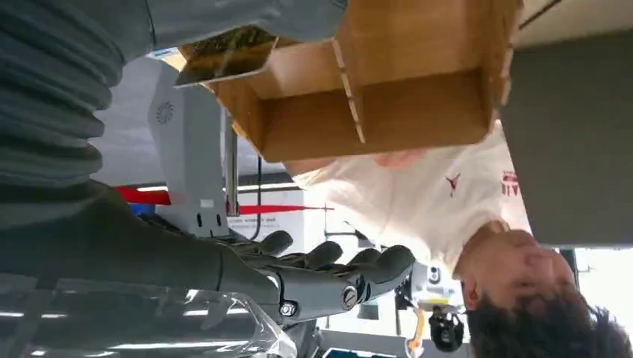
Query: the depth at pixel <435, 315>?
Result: Maybe 72.7in.
